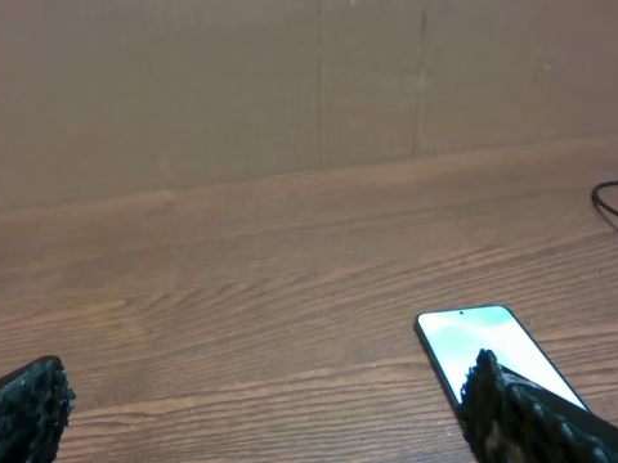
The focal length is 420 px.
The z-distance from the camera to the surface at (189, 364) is thirty-one centimetres.
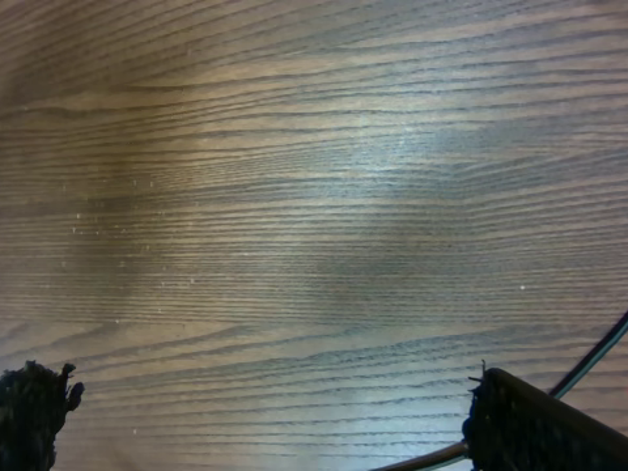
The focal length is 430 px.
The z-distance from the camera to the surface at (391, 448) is twenty-six centimetres.
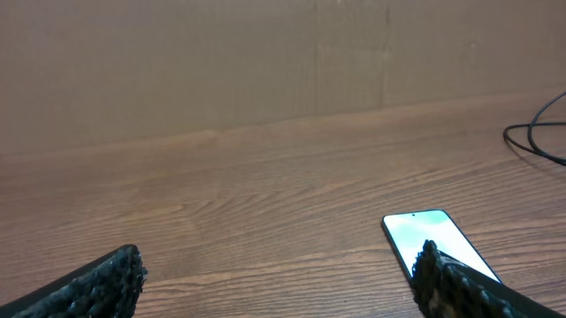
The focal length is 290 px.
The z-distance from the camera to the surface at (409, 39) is fifty-eight centimetres.
